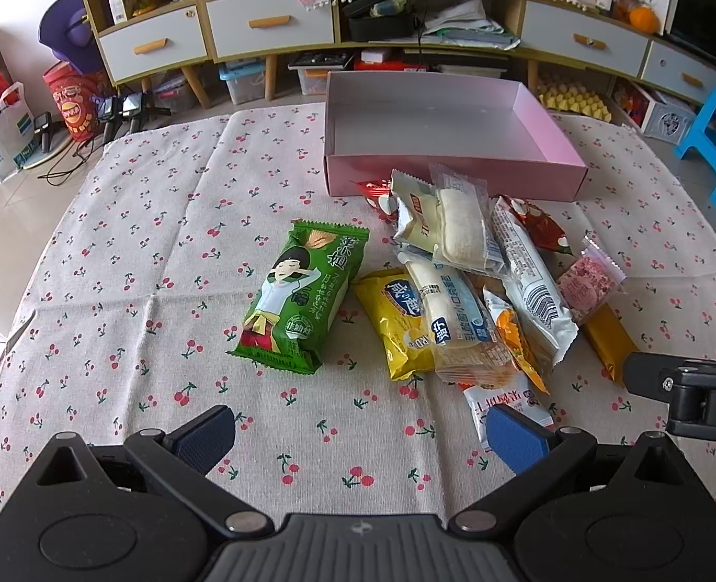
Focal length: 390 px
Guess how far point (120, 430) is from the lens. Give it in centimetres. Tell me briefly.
About 21.6 centimetres from the camera.
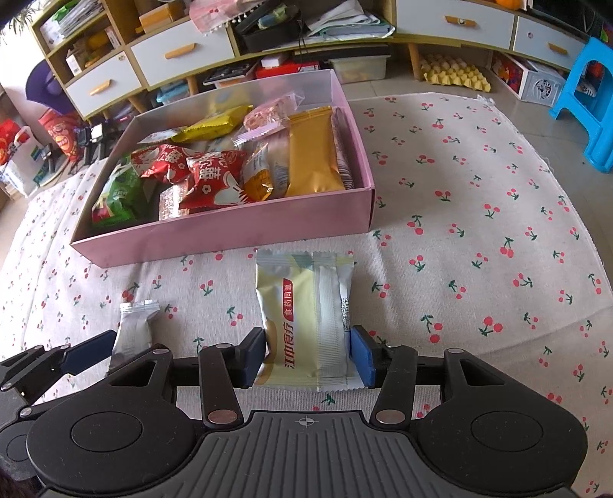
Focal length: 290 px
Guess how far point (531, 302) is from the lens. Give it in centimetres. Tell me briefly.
About 15.0 centimetres from the camera.
